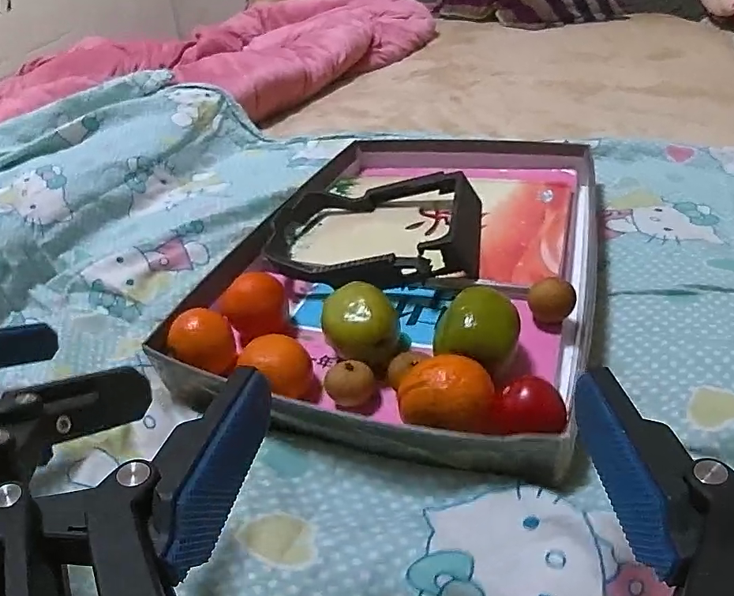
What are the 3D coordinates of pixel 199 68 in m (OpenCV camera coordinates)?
(-0.269, -0.343, 0.661)

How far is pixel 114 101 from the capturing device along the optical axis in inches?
21.63

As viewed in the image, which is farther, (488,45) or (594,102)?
(488,45)

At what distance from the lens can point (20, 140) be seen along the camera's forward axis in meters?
0.457

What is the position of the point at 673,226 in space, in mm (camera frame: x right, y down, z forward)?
(222, -48, 301)

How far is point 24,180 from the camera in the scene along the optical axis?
0.413 metres

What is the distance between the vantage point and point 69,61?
2.937ft

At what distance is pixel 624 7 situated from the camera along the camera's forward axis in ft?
4.671

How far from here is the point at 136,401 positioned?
150 mm

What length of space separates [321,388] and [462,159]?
268 mm

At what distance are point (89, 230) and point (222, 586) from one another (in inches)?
15.41

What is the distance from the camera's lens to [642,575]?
0.132 meters

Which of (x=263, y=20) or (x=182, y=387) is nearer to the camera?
(x=182, y=387)

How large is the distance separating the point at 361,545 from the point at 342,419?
0.054 metres

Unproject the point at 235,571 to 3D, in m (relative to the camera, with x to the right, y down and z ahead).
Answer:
(-0.057, 0.114, 0.175)

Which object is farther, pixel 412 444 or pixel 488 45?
pixel 488 45

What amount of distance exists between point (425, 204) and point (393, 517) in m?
0.250

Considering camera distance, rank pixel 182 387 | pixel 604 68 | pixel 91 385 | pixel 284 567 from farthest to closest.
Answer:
pixel 604 68 > pixel 182 387 > pixel 284 567 > pixel 91 385

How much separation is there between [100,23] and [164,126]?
7.743 ft

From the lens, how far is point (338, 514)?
0.639 feet

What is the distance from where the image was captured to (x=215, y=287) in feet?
1.028

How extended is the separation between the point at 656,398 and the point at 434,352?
0.355ft

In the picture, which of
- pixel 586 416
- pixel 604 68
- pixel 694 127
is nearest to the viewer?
pixel 586 416
